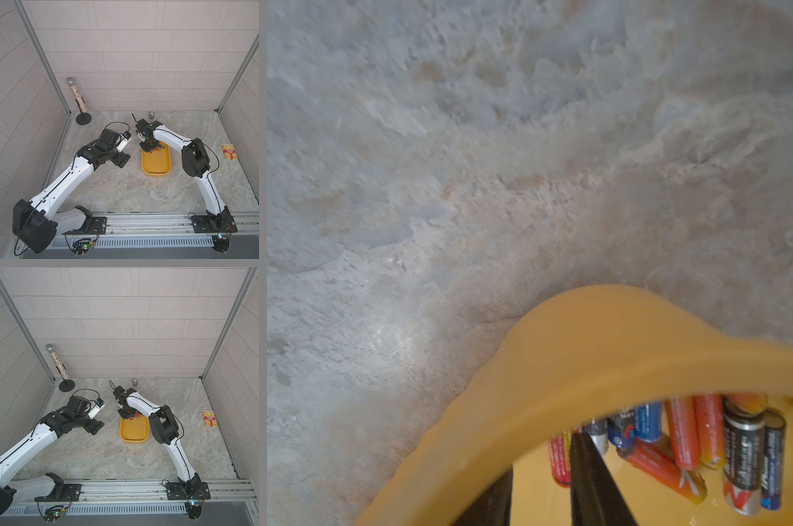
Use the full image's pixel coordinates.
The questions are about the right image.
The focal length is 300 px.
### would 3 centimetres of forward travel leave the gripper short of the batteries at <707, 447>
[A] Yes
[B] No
B

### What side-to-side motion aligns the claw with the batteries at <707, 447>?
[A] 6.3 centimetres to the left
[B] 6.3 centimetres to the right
B

